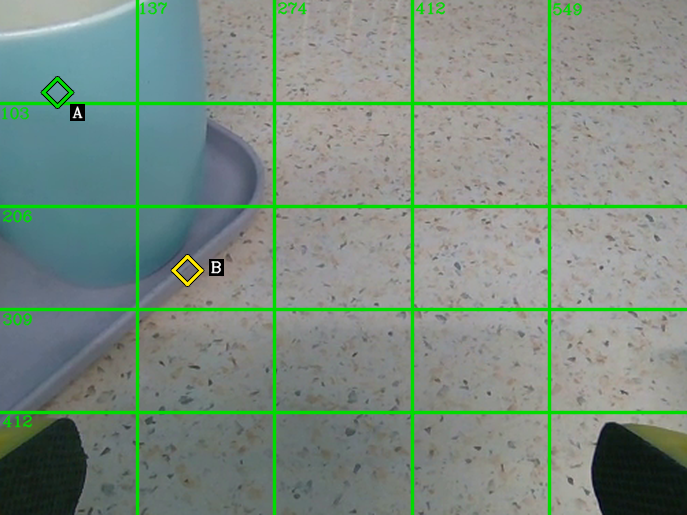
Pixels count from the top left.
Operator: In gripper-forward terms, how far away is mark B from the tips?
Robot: approx. 9.4 centimetres
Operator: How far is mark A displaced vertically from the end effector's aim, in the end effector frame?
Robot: up: 5.2 centimetres
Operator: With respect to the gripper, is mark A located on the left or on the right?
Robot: left
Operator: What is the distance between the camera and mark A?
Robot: approx. 11.7 centimetres
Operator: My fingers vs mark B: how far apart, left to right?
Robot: left: 5.3 centimetres
